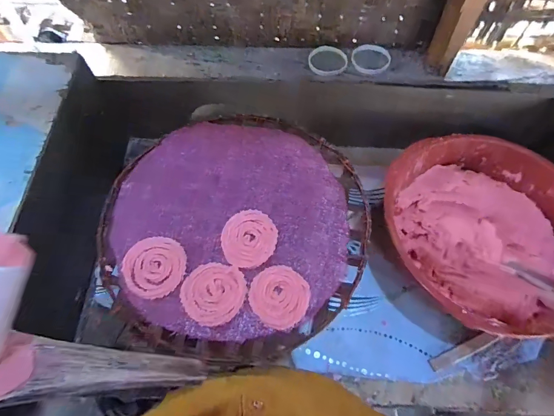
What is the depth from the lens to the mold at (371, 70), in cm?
82.5
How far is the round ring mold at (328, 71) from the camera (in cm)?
82.1
